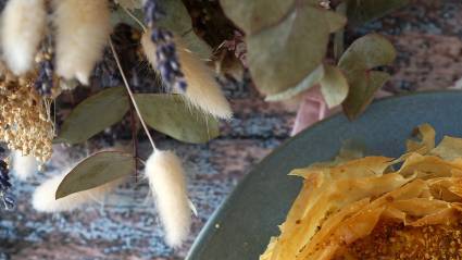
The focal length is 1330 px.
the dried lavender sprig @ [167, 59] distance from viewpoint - 605 mm.
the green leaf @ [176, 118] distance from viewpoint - 747 mm.
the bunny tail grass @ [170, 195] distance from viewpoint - 725 mm.
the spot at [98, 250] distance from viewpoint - 839 mm.
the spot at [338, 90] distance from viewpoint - 679 mm.
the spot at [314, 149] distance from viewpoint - 773 mm.
